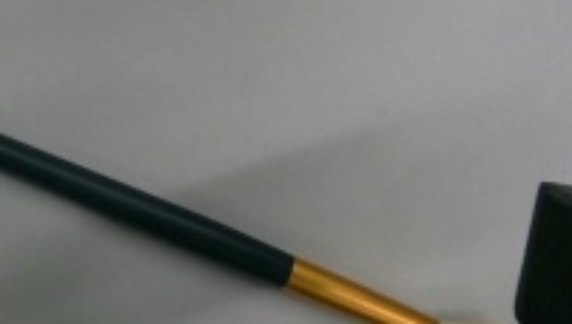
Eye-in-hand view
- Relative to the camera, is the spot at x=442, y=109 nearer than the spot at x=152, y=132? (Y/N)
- N
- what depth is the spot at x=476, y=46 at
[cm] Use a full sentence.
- Seen from the camera, the spot at x=476, y=46 lies at a depth of 15.5 centimetres.
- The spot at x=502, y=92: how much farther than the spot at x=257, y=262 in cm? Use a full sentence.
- The range offset of the spot at x=502, y=92 beyond the spot at x=257, y=262 is 2.6 centimetres.
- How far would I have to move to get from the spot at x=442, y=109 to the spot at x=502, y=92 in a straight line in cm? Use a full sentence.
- The spot at x=442, y=109 and the spot at x=502, y=92 are 1.6 centimetres apart.
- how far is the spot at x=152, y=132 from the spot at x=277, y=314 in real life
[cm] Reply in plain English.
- Straight-line distance, the spot at x=277, y=314 to the spot at x=152, y=132: 4.7 centimetres.
